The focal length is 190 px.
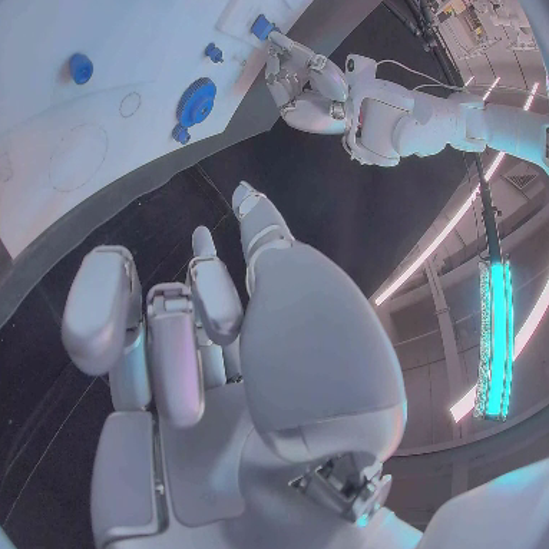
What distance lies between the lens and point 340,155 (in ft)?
2.880

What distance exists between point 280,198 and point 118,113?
3.031 feet

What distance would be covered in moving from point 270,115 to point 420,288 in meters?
2.768

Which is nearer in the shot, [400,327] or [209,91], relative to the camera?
[209,91]

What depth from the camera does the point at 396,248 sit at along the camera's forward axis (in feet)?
3.727

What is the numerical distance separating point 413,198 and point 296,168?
0.743 meters

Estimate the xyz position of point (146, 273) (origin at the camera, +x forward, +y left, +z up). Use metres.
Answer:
(0.691, 0.525, 0.001)

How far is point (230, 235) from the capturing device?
1.060 metres

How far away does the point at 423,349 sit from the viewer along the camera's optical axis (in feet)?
7.140

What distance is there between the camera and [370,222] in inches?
41.60

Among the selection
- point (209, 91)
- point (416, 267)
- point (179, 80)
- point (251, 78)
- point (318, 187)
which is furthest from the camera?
point (416, 267)

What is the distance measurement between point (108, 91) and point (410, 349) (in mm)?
3114

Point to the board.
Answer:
(36,138)

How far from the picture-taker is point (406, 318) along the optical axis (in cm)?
233.4

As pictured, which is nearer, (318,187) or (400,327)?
(318,187)

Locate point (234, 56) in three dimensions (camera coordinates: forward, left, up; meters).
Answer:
(0.192, 0.049, 0.235)

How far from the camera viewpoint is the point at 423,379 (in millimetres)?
2129

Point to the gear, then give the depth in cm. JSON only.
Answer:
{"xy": [195, 101], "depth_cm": 18.6}

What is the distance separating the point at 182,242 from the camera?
82.3 centimetres
